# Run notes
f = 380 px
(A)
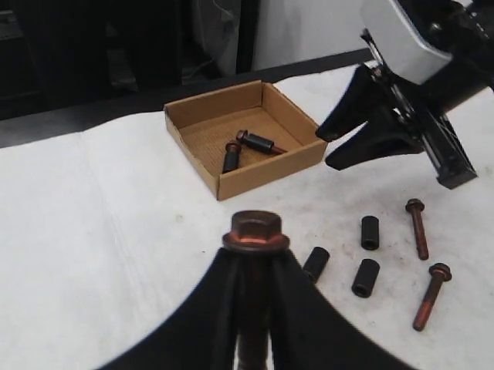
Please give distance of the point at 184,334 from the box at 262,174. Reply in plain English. 36.4 cm
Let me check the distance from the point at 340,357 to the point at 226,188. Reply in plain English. About 35.4 cm apart.
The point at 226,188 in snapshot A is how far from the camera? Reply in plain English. Estimated at 41.5 cm.
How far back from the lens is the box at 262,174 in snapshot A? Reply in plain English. That's 43.2 cm.
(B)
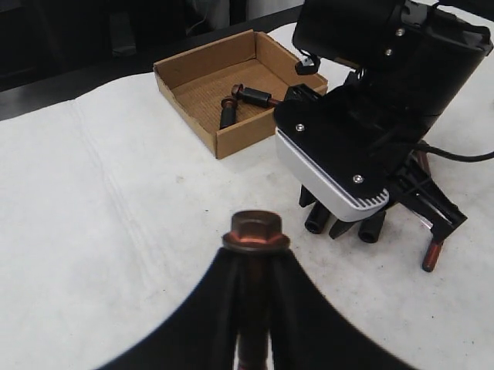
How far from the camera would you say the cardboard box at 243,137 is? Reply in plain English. I'd estimate 41.4 cm.
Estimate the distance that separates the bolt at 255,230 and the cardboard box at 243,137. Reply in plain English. I'd say 31.0 cm.
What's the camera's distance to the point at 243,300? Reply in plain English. About 10.6 cm.
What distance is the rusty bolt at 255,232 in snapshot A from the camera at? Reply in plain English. Close to 10.9 cm.
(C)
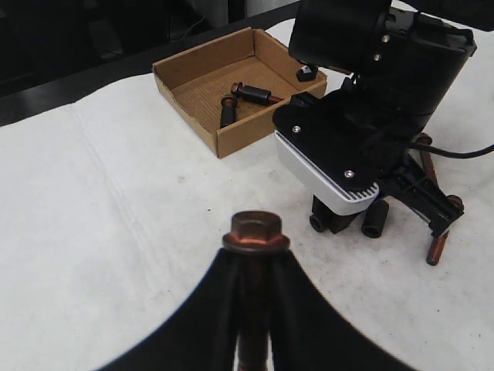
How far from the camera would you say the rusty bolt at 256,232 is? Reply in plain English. The depth is 10.9 cm.
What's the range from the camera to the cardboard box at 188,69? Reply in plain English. Its depth is about 50.2 cm.
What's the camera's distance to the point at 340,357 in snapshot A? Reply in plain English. It's 6.3 cm away.
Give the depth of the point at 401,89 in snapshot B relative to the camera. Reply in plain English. The point at 401,89 in snapshot B sits about 21.9 cm away.
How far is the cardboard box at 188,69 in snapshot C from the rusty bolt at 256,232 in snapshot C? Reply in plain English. Looks like 42.8 cm.
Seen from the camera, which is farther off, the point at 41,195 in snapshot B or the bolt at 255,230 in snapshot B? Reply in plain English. The point at 41,195 in snapshot B lies farther out.
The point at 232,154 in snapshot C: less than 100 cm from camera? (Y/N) Y.
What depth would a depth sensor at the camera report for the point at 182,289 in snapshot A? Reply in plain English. 34.5 cm.
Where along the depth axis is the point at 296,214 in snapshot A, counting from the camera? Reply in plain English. About 42.1 cm.
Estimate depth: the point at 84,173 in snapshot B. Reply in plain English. The depth is 40.4 cm.
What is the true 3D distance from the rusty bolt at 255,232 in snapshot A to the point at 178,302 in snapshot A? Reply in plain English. The distance is about 25.7 cm.
